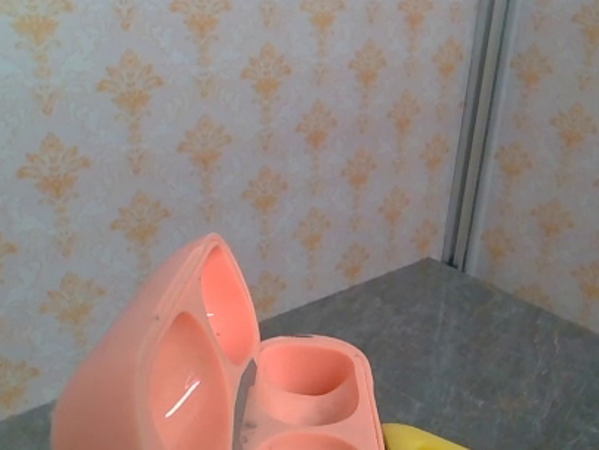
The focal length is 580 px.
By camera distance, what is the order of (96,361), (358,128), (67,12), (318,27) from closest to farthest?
(96,361)
(67,12)
(318,27)
(358,128)

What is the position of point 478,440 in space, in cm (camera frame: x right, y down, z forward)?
(16.0, 19.3, 51.4)

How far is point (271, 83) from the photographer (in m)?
0.592

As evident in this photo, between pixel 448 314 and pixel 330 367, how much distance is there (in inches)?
25.40

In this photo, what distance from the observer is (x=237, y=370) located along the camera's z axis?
0.086m

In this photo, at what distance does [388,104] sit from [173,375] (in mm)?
673

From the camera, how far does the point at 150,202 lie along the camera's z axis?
0.545 metres

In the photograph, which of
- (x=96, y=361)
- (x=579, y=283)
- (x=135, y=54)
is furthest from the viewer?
(x=579, y=283)

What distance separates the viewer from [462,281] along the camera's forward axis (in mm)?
796

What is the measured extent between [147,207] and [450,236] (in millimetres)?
493

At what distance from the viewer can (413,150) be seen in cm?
76.7

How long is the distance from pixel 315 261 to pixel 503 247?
29.8 centimetres

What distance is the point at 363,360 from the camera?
9.9cm

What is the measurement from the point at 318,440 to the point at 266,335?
1.947 ft

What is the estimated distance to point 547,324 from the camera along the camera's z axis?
70.1 cm

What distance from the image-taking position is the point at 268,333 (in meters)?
0.661

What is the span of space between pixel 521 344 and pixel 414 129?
295 mm

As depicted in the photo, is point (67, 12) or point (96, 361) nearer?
point (96, 361)

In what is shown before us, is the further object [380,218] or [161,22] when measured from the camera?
[380,218]

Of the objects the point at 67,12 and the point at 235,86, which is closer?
the point at 67,12

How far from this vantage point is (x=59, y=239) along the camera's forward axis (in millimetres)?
501

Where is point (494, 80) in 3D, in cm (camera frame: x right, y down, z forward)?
(25.7, -19.0, 77.3)

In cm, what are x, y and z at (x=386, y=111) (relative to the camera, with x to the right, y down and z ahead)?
(10.6, -13.7, 71.3)
